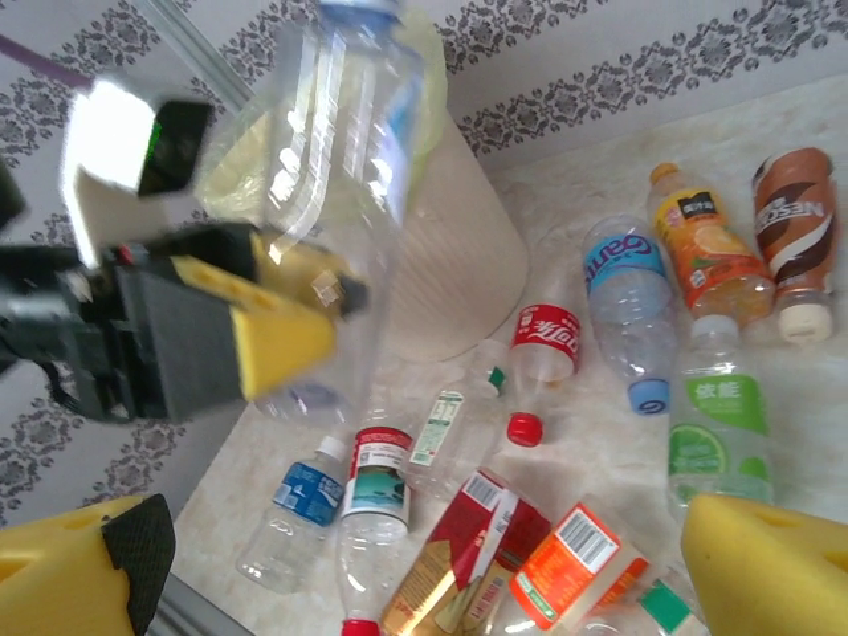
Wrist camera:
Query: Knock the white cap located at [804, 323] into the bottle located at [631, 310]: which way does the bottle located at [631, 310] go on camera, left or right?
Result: left
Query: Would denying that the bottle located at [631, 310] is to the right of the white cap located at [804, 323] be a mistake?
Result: no
